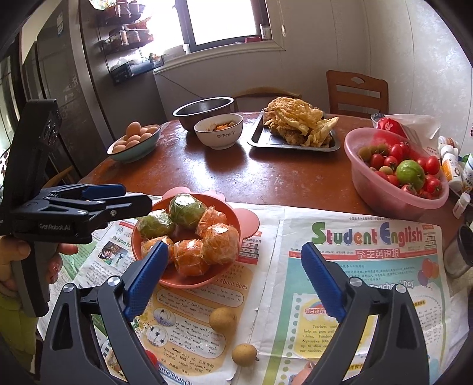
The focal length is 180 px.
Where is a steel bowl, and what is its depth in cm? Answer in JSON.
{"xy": [188, 115], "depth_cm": 44.2}
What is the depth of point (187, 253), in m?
0.174
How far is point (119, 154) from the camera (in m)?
0.407
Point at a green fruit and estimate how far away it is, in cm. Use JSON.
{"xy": [363, 152], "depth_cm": 26.2}
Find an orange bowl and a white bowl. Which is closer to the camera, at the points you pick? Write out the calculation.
Orange bowl: pixel (171, 278), depth ≈ 18.1 cm
White bowl: pixel (222, 139), depth ≈ 37.2 cm
Compare the depths: 18.1 < 37.2
Answer: orange bowl
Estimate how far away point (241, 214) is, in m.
0.223
